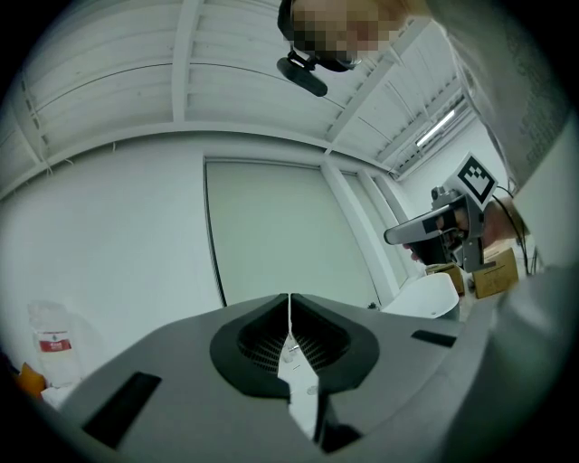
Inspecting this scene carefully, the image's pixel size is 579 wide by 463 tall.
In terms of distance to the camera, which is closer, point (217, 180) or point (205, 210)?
point (205, 210)

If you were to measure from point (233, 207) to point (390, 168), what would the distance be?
12.387ft

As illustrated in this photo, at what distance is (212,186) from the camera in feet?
3.454

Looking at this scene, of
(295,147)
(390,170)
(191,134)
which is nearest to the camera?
(191,134)

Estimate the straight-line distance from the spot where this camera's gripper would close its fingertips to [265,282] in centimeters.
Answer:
88.0

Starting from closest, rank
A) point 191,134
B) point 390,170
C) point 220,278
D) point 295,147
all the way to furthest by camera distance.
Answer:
point 220,278 → point 191,134 → point 295,147 → point 390,170

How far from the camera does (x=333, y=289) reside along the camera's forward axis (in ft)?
3.644

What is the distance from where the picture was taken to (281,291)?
93.3 centimetres

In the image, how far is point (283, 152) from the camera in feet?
4.679

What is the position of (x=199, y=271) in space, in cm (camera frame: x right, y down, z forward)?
(-48.9, 22.9, 65.6)

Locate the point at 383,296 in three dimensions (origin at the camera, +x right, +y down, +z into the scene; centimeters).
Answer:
(107.3, 74.9, 127.3)

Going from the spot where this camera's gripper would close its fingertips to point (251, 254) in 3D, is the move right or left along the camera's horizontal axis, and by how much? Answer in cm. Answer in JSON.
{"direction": "left", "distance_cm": 27.2}

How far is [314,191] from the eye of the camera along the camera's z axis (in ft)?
5.191

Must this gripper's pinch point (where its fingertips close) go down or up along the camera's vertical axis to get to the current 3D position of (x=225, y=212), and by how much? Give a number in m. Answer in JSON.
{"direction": "up", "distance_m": 0.190}

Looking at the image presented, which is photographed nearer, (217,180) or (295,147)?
(217,180)

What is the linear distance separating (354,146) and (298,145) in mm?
1127

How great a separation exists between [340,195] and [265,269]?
130.6 cm

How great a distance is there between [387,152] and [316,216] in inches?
98.27

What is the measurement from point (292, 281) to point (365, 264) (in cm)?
96.7

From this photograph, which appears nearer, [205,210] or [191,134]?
[205,210]

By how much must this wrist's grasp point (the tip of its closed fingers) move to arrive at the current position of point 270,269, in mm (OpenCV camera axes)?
(-136, 233, 865)

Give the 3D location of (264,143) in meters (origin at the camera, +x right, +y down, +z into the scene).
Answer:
(-0.261, -0.957, 1.337)

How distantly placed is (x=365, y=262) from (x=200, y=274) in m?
1.586

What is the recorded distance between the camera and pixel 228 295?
78.0 centimetres

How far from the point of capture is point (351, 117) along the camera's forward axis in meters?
1.342

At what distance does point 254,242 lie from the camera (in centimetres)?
100.8

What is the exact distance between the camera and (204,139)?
3.406 feet
